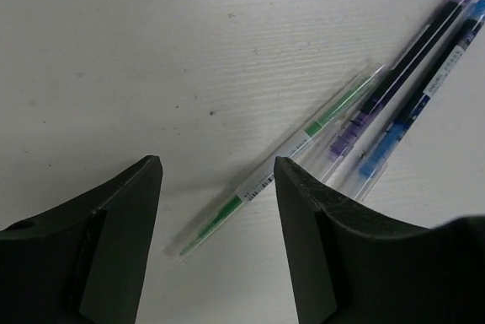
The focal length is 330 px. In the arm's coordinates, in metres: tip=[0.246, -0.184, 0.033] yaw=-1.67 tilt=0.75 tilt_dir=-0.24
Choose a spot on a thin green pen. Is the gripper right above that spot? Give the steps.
Thin green pen: pixel (360, 84)
Where the gripper would land: (212, 152)
Gap right in the picture ≈ 0.078 m
Gap up in the picture ≈ 0.035 m
Picture right, in the arm's axes = (cos(yaw), sin(yaw)) = (cos(-1.67), sin(-1.67)) = (-0.099, -0.995)
Picture up, in the arm's axes = (-sin(yaw), cos(yaw)) = (0.995, -0.099)
Move = gap right × picture right + gap up × picture up = 0.078 × (-0.099, -0.995) + 0.035 × (0.995, -0.099) = (0.027, -0.081) m
Goal = tip + move = (0.246, -0.184) + (0.027, -0.081) = (0.273, -0.265) m
Distance to move = √(0.027² + (-0.081)²) = 0.085 m
Lined up (within 0.02 m)? 0.085 ≥ 0.02, so no
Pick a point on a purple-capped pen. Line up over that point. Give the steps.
Purple-capped pen: pixel (340, 146)
Where the gripper would land: (212, 152)
Gap right in the picture ≈ 0.067 m
Gap up in the picture ≈ 0.003 m
Picture right, in the arm's axes = (cos(yaw), sin(yaw)) = (cos(-1.67), sin(-1.67)) = (-0.099, -0.995)
Picture up, in the arm's axes = (-sin(yaw), cos(yaw)) = (0.995, -0.099)
Move = gap right × picture right + gap up × picture up = 0.067 × (-0.099, -0.995) + 0.003 × (0.995, -0.099) = (-0.004, -0.067) m
Goal = tip + move = (0.246, -0.184) + (-0.004, -0.067) = (0.242, -0.251) m
Distance to move = √((-0.004)² + (-0.067)²) = 0.067 m
Lined up before the move (within 0.02 m)? 0.067 ≥ 0.02, so no
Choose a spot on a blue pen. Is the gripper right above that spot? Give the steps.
Blue pen: pixel (359, 182)
Where the gripper would land: (212, 152)
Gap right in the picture ≈ 0.080 m
Gap up in the picture ≈ -0.019 m
Picture right, in the arm's axes = (cos(yaw), sin(yaw)) = (cos(-1.67), sin(-1.67)) = (-0.099, -0.995)
Picture up, in the arm's axes = (-sin(yaw), cos(yaw)) = (0.995, -0.099)
Move = gap right × picture right + gap up × picture up = 0.080 × (-0.099, -0.995) + (-0.019) × (0.995, -0.099) = (-0.027, -0.078) m
Goal = tip + move = (0.246, -0.184) + (-0.027, -0.078) = (0.219, -0.262) m
Distance to move = √((-0.027)² + (-0.078)²) = 0.083 m
Lined up (within 0.02 m)? 0.083 ≥ 0.02, so no
